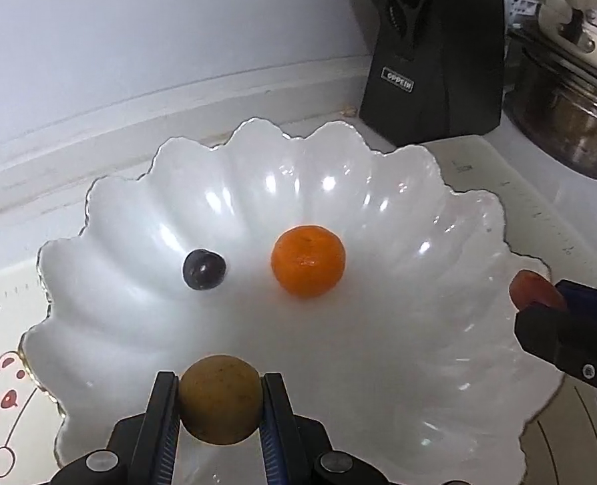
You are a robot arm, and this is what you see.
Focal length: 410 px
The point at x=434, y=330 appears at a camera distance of 24.5 centimetres.
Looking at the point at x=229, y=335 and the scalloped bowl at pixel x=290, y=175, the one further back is the scalloped bowl at pixel x=290, y=175.
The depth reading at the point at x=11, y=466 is 16.7 centimetres.
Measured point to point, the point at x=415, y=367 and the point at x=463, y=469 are 7.7 centimetres apart.
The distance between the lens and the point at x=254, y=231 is 29.1 centimetres.
